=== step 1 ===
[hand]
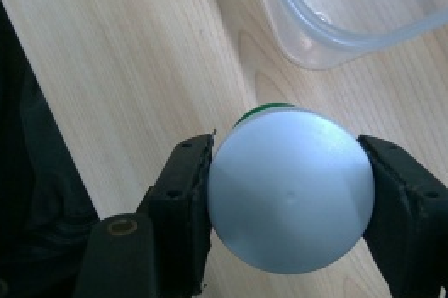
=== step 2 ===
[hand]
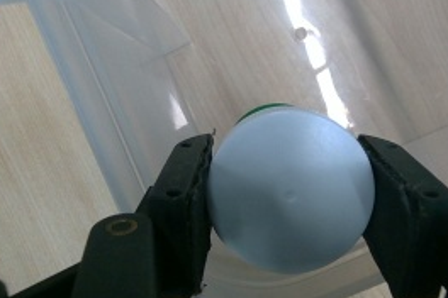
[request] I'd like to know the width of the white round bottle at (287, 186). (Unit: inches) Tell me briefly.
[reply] Measured across, the white round bottle at (287, 186) comes to 1.5 inches.
